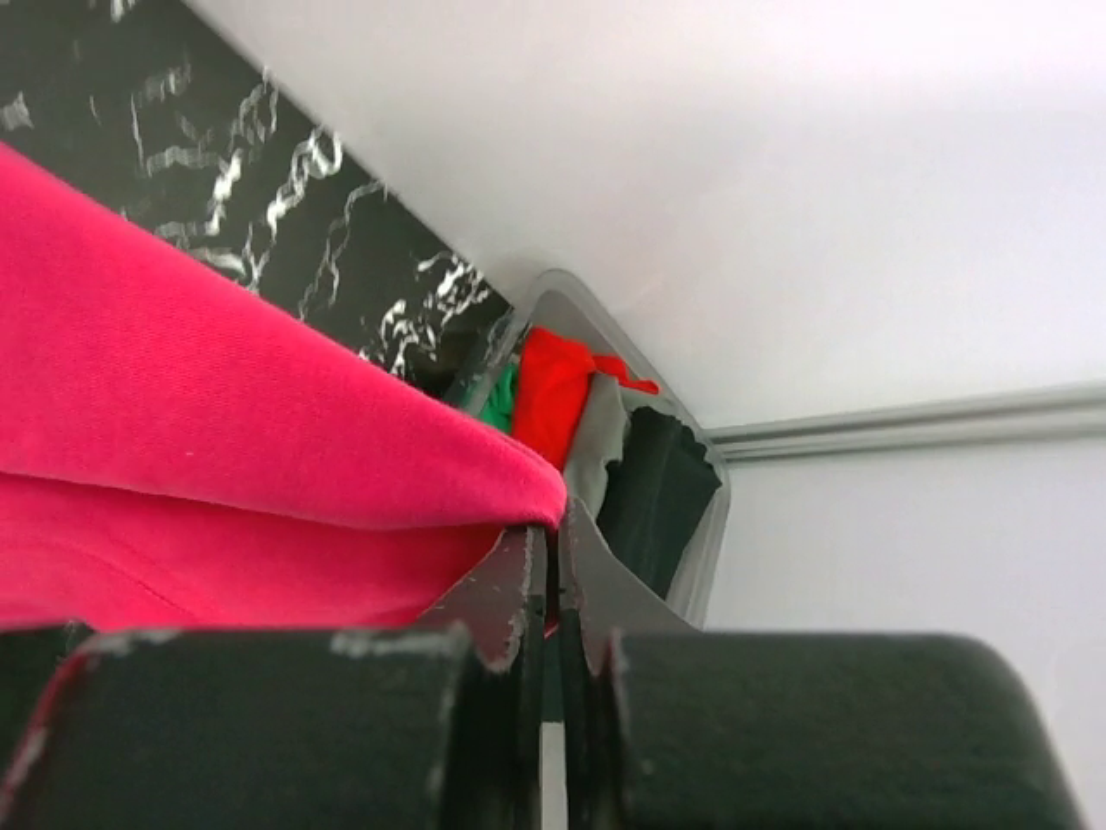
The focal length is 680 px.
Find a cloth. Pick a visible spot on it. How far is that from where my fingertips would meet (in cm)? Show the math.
Where the fingertips would meet: at (551, 510), depth ≈ 14.9 cm
Cloth: at (600, 433), depth ≈ 46.4 cm
Ahead = object depth − fingertip depth = 46.4 − 14.9 = 31.5 cm
Right of the fingertips ≈ 2.9 cm
Down from the fingertips ≈ -1.2 cm
Distance = √(ahead² + right² + down²) = √(31.5² + 2.9² + (-1.2)²) = 31.7 cm
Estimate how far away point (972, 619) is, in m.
0.46
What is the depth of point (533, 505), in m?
0.13
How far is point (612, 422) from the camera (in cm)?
46.7
